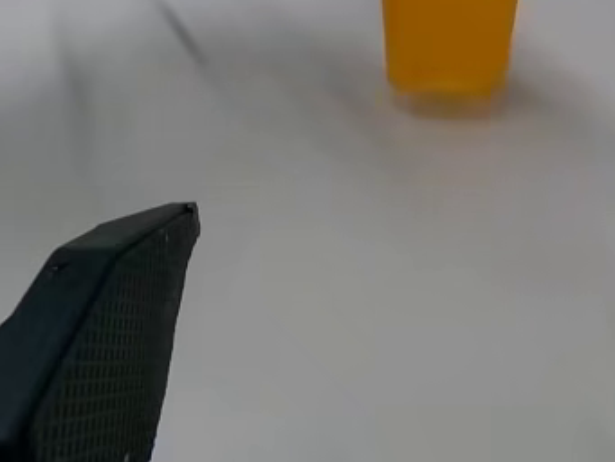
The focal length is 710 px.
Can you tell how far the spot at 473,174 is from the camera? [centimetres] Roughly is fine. 28cm
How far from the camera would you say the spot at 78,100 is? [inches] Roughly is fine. 13in
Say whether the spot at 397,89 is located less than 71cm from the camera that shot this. yes
